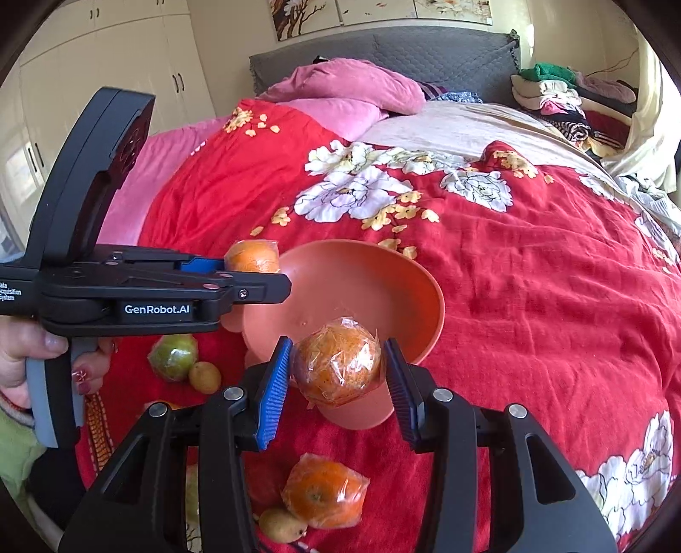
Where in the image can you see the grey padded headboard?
(425,51)

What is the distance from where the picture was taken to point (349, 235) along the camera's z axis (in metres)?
0.273

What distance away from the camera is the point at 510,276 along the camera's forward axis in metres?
0.188

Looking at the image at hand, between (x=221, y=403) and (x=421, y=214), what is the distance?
24.9 cm

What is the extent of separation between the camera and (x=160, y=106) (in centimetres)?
159.4

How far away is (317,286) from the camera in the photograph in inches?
8.93

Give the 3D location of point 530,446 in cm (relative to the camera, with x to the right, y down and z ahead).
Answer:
(5.6, 4.9, 4.8)

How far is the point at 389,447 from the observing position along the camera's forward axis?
0.397ft

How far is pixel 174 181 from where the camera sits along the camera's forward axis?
0.335 metres

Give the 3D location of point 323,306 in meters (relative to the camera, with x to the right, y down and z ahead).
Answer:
(-0.011, 0.022, 0.212)

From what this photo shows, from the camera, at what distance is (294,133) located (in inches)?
16.80

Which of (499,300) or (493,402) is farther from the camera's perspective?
(499,300)

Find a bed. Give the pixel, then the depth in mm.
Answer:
(531, 277), 183 mm

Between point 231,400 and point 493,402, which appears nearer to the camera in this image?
point 231,400

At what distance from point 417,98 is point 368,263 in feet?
3.123

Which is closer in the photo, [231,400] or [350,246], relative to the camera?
[231,400]

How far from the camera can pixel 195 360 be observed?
0.597 ft

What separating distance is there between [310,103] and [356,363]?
24.42 inches

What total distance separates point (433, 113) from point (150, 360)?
1.180 metres
